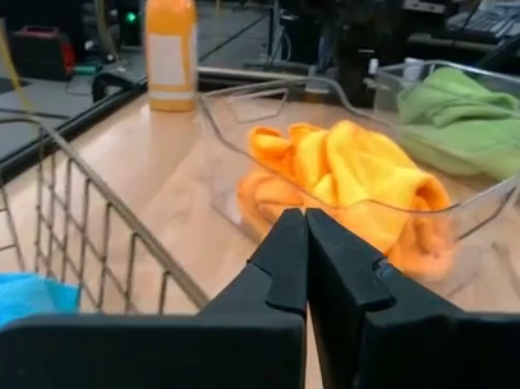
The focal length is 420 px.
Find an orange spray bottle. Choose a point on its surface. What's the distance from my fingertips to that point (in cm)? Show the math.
Where the fingertips would meet: pixel (302, 236), depth: about 11.0 cm
Orange spray bottle: pixel (171, 21), depth: about 60.3 cm
Forward = object depth - fingertip depth = 60.3 - 11.0 = 49.3 cm
Right of the fingertips: about -14.4 cm
Down from the fingertips: about -22.8 cm
Straight-line distance = sqrt(forward^2 + right^2 + down^2) = sqrt(49.3^2 + (-14.4)^2 + (-22.8)^2) = 56.2 cm
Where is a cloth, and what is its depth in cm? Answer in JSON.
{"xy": [472, 134], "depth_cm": 48.9}
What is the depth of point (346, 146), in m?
0.347
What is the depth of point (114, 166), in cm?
48.8
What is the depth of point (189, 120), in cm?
63.9
